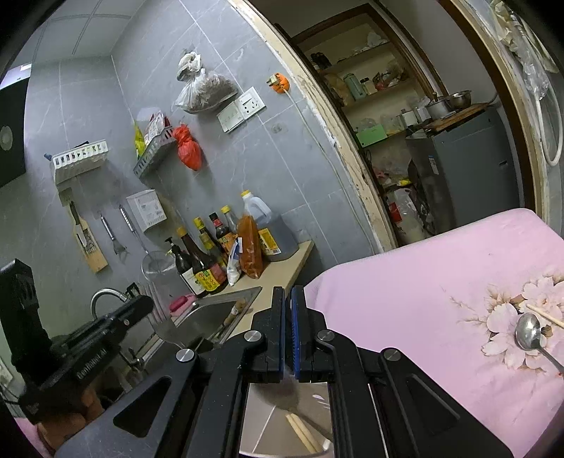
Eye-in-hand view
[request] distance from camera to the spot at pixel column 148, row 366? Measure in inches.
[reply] ~19.1 in.
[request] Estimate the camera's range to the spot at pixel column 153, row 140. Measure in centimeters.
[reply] ~65.3 cm.
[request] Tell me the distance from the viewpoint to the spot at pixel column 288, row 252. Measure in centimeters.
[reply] ~69.9 cm.
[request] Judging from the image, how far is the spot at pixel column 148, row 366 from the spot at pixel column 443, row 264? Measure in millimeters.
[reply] ~797 mm.
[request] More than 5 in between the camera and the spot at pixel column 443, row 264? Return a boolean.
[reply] True
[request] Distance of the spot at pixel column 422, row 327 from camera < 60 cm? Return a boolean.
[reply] True
